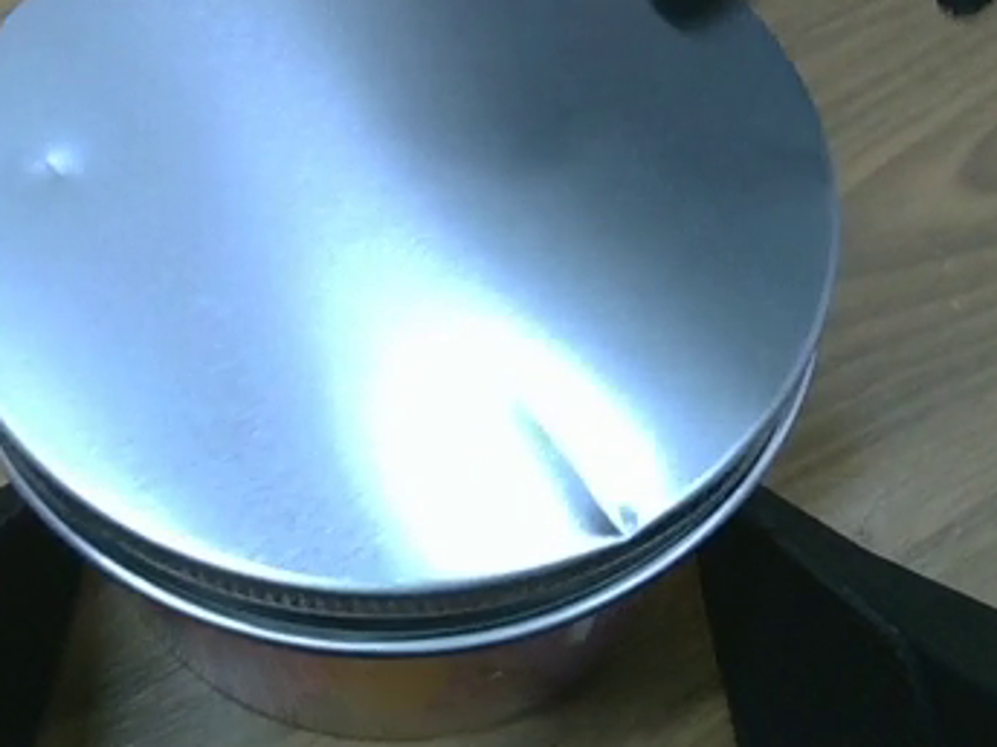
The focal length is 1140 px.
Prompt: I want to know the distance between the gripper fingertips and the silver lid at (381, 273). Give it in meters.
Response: Approx. 0.059 meters.

